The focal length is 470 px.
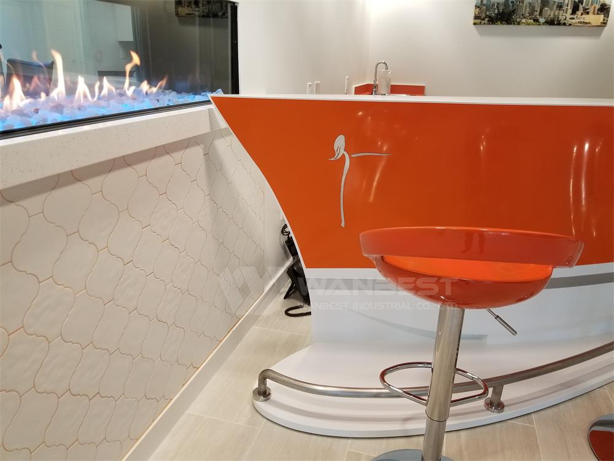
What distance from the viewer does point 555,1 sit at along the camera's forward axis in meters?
3.94

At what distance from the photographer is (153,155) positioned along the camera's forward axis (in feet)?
4.65

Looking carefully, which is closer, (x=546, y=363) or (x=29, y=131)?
(x=29, y=131)

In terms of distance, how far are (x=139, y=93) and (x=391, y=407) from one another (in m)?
1.39

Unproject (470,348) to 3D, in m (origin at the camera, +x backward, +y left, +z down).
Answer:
(-1.92, -0.67, 0.49)

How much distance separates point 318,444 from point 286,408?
0.58 ft

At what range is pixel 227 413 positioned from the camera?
1.71 metres

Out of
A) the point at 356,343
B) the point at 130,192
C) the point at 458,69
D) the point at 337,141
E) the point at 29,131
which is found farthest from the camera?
the point at 458,69

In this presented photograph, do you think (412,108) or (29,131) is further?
(412,108)

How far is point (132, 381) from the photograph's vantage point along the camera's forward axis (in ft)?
4.66

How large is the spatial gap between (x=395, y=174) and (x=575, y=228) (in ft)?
2.32

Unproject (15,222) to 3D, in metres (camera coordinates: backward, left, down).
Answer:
(-0.96, 0.60, -0.02)

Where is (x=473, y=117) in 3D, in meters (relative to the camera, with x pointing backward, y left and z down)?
(-1.54, -0.55, -0.37)

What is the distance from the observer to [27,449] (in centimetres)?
106

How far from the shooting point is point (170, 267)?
156 centimetres

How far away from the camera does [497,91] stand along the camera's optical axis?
4246mm

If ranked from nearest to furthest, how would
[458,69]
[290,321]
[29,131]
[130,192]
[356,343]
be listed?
1. [29,131]
2. [130,192]
3. [356,343]
4. [290,321]
5. [458,69]

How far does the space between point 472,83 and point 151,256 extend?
3.74 m

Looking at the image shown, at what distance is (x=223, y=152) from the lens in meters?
1.90

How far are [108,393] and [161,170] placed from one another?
26.4 inches

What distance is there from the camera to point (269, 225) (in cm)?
251

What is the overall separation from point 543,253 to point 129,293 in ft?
3.57

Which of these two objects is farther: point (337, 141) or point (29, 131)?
point (337, 141)
